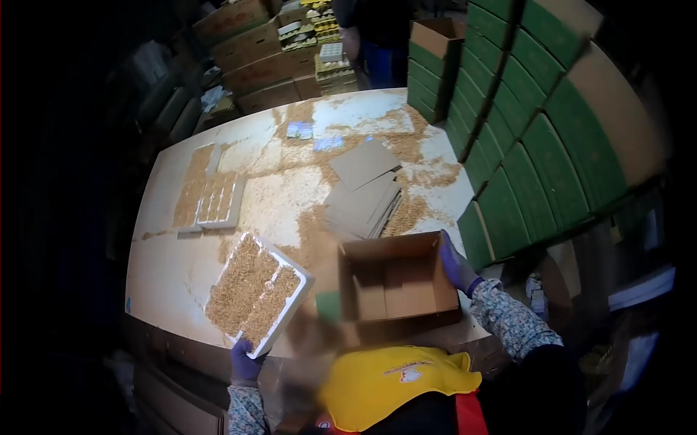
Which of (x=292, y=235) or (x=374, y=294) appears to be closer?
(x=374, y=294)

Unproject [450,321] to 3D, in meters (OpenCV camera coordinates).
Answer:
(0.338, 0.342, 0.572)

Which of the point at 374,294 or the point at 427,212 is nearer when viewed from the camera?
the point at 374,294

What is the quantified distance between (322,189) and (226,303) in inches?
22.05

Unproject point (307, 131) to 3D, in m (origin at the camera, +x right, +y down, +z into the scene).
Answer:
(-0.162, -0.377, 1.004)

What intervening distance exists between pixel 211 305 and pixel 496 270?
0.868m

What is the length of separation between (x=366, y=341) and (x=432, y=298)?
23.5cm

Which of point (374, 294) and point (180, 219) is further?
point (180, 219)

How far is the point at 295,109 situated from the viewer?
1.082 meters

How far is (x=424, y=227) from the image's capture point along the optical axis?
0.735 metres

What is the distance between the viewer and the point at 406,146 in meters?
0.887

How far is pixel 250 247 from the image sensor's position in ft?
1.482

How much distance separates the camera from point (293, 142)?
98.7 cm

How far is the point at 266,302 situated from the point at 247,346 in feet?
0.409

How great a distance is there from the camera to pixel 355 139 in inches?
36.80

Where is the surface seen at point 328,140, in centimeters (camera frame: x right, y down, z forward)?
(-5.7, -31.6, 96.3)

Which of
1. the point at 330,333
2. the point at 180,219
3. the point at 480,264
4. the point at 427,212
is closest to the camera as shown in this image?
the point at 480,264

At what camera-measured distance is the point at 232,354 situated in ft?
1.238

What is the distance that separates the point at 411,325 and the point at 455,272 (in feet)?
0.849

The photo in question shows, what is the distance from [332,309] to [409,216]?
1.327 feet

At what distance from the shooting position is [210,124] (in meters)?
1.995

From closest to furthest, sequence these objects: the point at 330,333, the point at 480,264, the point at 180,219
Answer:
the point at 480,264
the point at 330,333
the point at 180,219

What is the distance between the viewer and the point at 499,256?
467 mm
